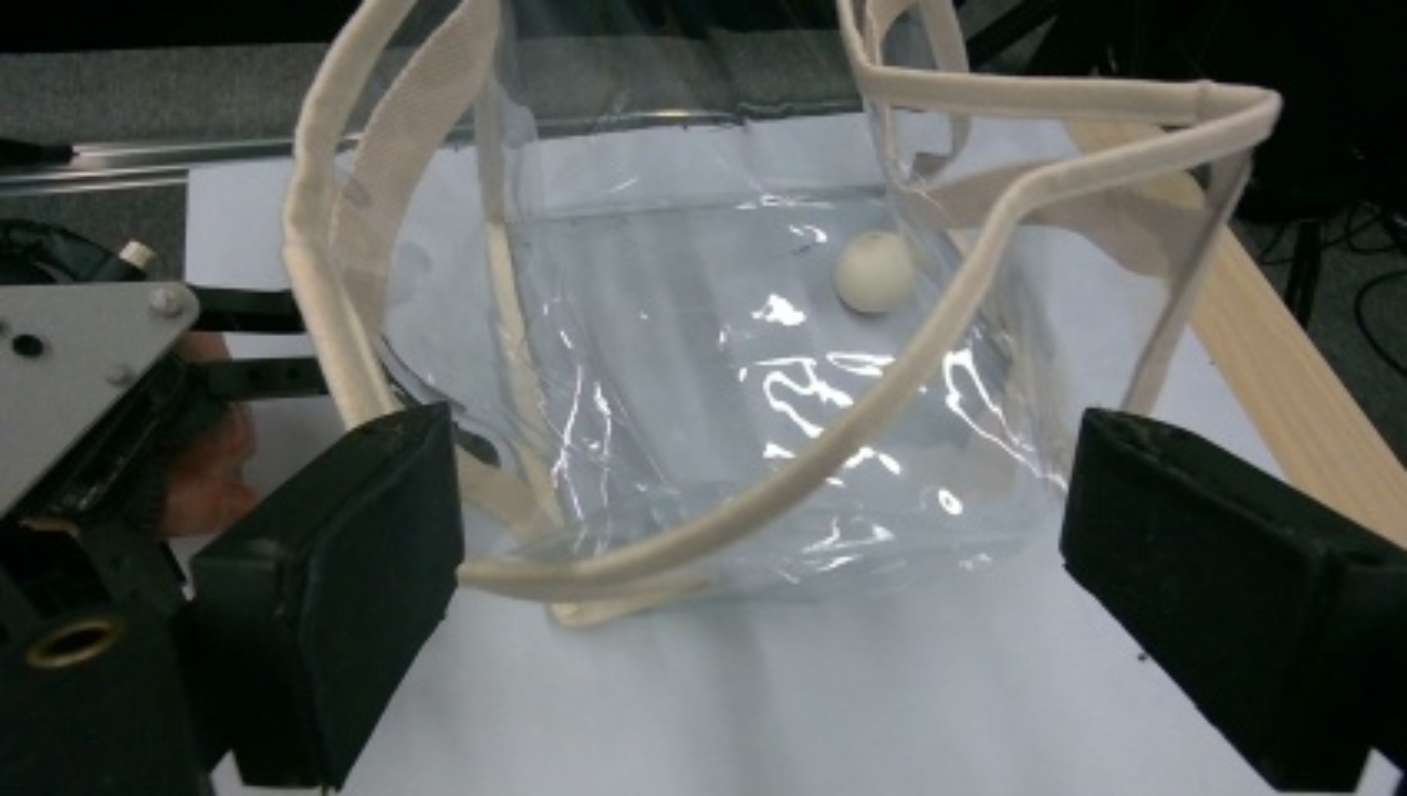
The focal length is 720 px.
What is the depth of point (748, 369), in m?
0.344
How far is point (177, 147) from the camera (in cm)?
118.3
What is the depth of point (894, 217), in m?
0.400
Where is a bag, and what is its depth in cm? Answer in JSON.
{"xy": [774, 323], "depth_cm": 35.9}
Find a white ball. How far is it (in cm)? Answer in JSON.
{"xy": [877, 273], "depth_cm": 37.4}
